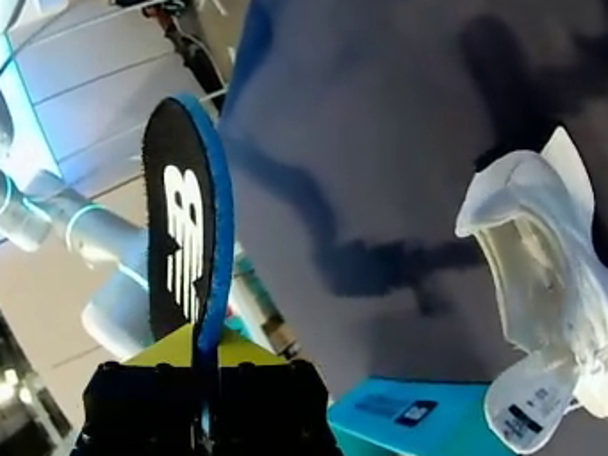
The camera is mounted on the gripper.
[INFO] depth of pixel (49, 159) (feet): 5
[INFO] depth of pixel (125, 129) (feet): 7
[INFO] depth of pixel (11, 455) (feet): 13
